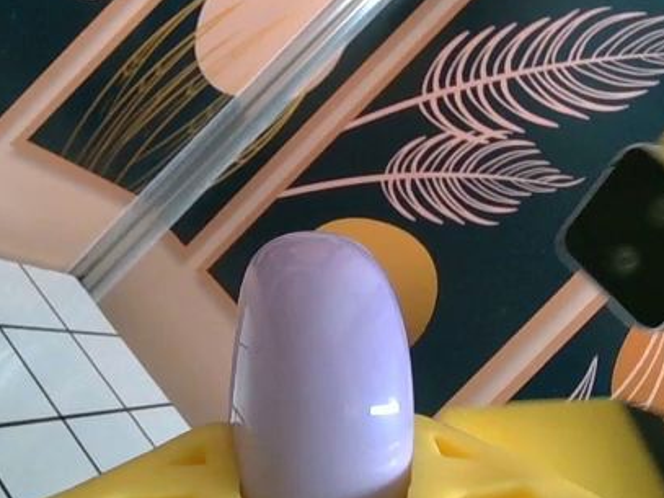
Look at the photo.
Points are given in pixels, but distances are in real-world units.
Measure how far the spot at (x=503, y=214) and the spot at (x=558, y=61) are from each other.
7.5 inches.
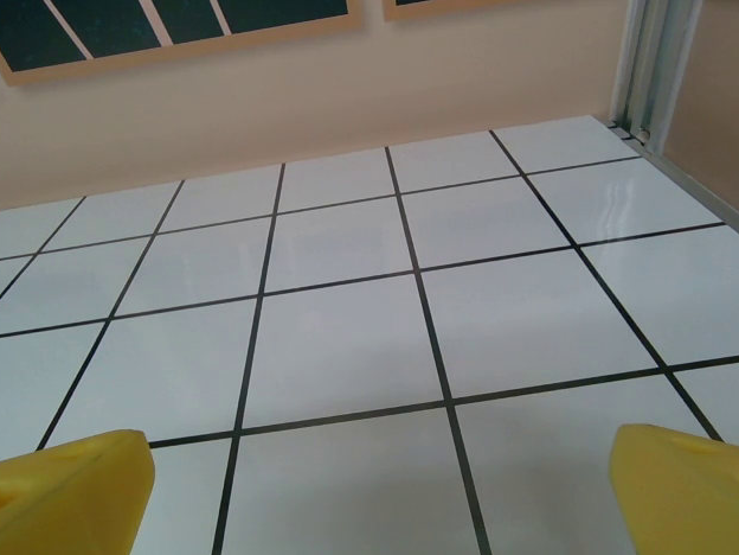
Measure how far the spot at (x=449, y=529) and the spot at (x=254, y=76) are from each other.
16.1 inches.
